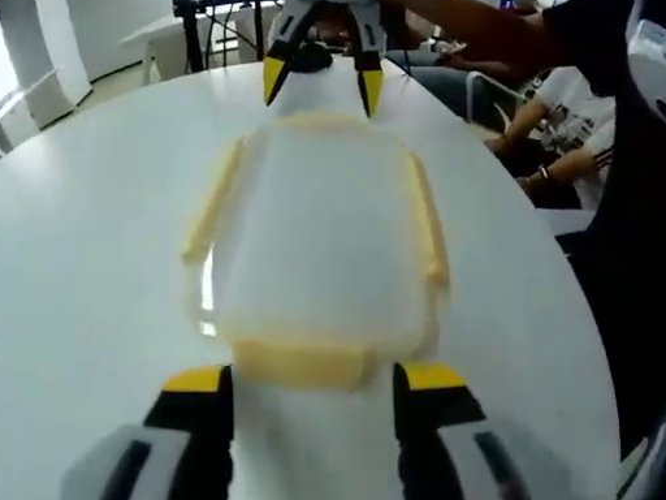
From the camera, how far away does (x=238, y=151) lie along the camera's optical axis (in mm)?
222

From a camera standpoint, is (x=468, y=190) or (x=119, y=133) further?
(x=119, y=133)

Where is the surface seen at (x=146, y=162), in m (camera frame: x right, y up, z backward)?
(-0.181, 0.085, -0.212)

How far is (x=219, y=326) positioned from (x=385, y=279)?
0.100 m

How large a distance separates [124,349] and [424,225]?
21.5 centimetres

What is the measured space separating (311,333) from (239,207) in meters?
0.103

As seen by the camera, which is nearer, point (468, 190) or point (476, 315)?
point (476, 315)

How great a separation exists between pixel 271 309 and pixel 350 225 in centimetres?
7.6

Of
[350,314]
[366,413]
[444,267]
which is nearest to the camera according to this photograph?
[366,413]

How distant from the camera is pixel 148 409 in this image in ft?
0.339

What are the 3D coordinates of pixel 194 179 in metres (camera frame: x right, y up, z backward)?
(-0.114, 0.059, -0.201)

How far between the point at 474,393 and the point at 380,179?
0.169m

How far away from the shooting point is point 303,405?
11.9cm

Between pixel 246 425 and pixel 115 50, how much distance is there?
4.940 meters

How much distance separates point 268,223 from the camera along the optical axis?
0.587 ft

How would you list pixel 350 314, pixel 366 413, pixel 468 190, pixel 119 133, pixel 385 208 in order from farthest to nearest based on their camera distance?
pixel 119 133
pixel 468 190
pixel 385 208
pixel 350 314
pixel 366 413

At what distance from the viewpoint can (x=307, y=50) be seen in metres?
0.345

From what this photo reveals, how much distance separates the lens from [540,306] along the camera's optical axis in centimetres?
15.7

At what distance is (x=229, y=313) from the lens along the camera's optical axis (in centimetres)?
14.2

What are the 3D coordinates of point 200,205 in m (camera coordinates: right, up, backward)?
(-0.098, 0.033, -0.185)

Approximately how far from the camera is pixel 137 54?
251.8cm

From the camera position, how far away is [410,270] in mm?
167

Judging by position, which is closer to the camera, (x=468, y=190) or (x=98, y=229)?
(x=98, y=229)
